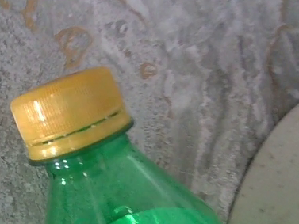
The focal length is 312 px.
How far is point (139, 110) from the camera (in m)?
0.135
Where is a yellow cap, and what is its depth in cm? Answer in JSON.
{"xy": [71, 113], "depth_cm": 7.6}
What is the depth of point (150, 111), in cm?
13.8
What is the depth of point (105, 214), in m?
0.082
